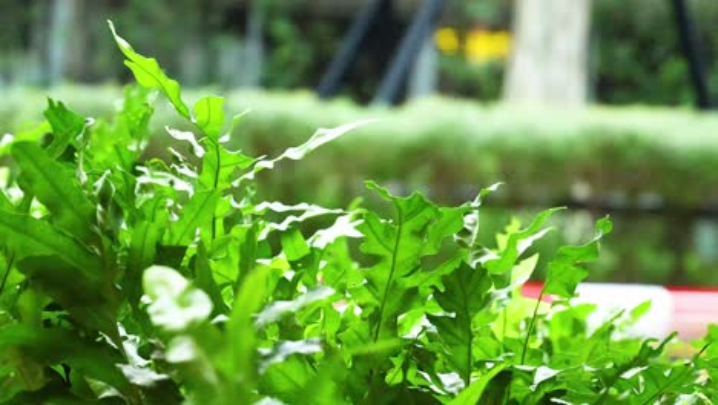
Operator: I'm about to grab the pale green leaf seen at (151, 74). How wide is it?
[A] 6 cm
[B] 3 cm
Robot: B
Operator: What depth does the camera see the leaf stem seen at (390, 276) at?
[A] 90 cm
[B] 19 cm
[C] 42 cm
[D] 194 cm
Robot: D
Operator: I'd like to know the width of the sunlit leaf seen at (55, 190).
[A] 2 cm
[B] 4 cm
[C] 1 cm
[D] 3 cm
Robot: B
